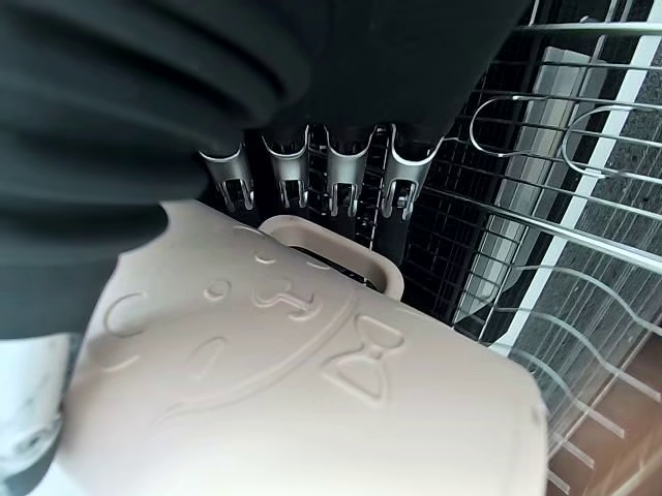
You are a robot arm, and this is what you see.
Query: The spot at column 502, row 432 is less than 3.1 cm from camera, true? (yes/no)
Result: No.
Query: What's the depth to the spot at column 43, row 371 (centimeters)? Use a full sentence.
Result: The distance from the camera to the spot at column 43, row 371 is 6.2 cm.
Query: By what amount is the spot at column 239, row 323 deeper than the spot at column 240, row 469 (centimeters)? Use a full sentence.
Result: The extra depth of the spot at column 239, row 323 over the spot at column 240, row 469 is 2.1 cm.
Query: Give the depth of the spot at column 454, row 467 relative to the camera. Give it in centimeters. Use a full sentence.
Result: The estimated depth of the spot at column 454, row 467 from the camera is 6.2 cm.
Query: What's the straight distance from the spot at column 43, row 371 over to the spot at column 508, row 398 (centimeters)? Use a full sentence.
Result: The distance from the spot at column 43, row 371 to the spot at column 508, row 398 is 9.5 cm.
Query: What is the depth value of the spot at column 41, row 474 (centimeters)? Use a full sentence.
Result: The estimated depth of the spot at column 41, row 474 from the camera is 6.5 cm.
